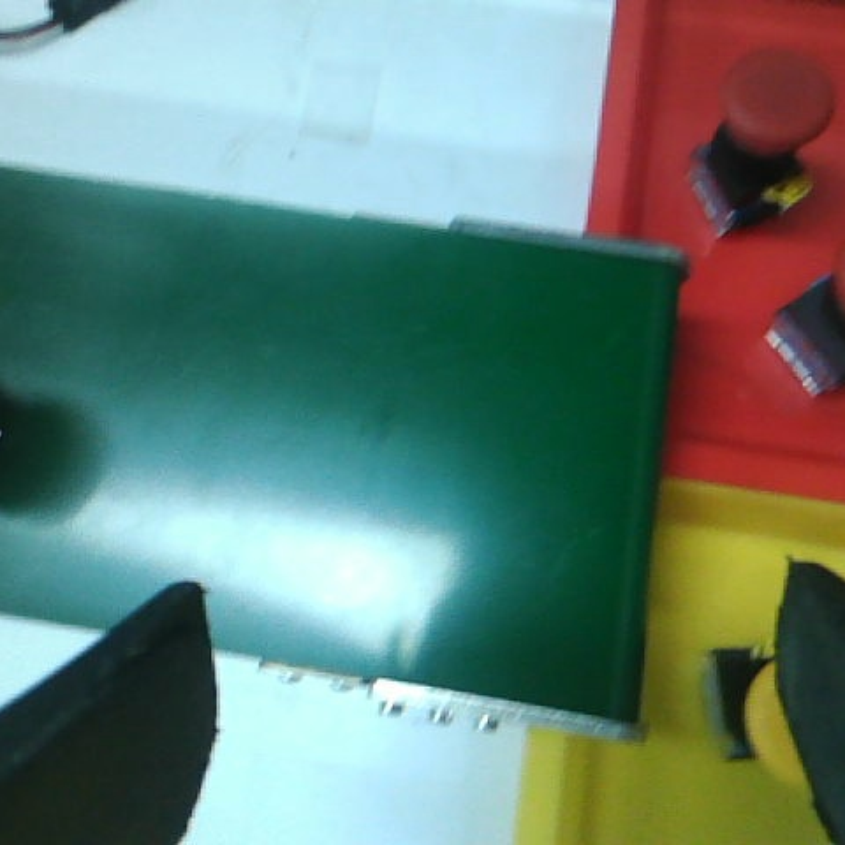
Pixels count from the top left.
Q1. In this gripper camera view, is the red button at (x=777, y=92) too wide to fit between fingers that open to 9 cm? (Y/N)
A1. N

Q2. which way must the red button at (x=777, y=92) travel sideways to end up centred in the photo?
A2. left

